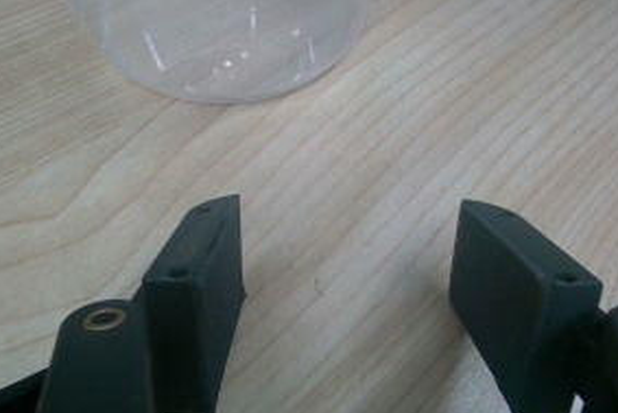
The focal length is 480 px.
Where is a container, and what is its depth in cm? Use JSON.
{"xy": [223, 29], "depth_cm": 15.1}
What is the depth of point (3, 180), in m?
0.121
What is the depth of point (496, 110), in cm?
13.8
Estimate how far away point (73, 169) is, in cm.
12.3
